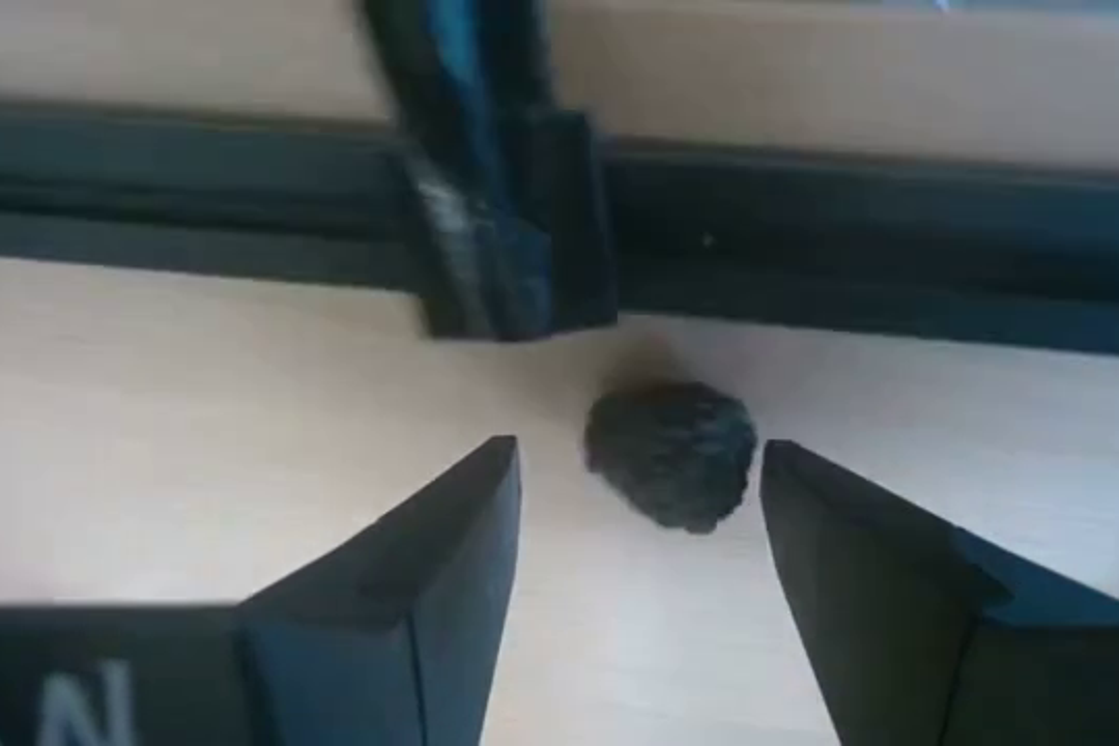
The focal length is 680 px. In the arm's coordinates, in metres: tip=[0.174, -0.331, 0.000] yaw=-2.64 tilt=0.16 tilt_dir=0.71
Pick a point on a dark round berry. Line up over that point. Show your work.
Dark round berry: pixel (672, 454)
Where the gripper would land: (649, 489)
Gap right in the picture ≈ 0.004 m
Gap up in the picture ≈ 0.009 m
Picture right, in the arm's axes = (cos(yaw), sin(yaw)) = (cos(-2.64), sin(-2.64)) = (-0.877, -0.481)
Picture up, in the arm's axes = (-sin(yaw), cos(yaw)) = (0.481, -0.877)
Move = gap right * picture right + gap up * picture up = 0.004 * (-0.877, -0.481) + 0.009 * (0.481, -0.877) = (0.001, -0.010) m
Goal = tip + move = (0.174, -0.331) + (0.001, -0.010) = (0.175, -0.341) m
Length of the move = sqrt(0.001^2 + (-0.010)^2) = 0.010 m
Lined up before moving (within 0.02 m)? 0.010 < 0.02, so yes
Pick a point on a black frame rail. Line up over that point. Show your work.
Black frame rail: pixel (342, 204)
Where the gripper would land: (649, 489)
Gap right in the picture ≈ -0.040 m
Gap up in the picture ≈ 0.046 m
Picture right, in the arm's axes = (cos(yaw), sin(yaw)) = (cos(-2.64), sin(-2.64)) = (-0.877, -0.481)
Picture up, in the arm's axes = (-sin(yaw), cos(yaw)) = (0.481, -0.877)
Move = gap right * picture right + gap up * picture up = -0.040 * (-0.877, -0.481) + 0.046 * (0.481, -0.877) = (0.057, -0.021) m
Goal = tip + move = (0.174, -0.331) + (0.057, -0.021) = (0.231, -0.352) m
Length of the move = sqrt(0.057^2 + (-0.021)^2) = 0.061 m
Lined up before moving (within 0.02 m)? 0.061 >= 0.02, so no
